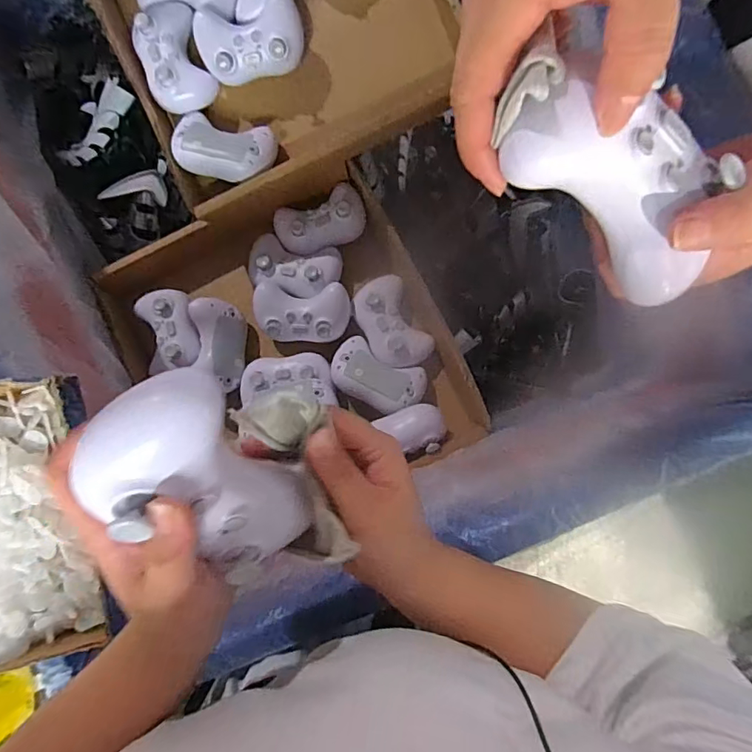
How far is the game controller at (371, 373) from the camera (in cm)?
58.0
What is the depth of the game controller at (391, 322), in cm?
58.6
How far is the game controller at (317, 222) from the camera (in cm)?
61.4
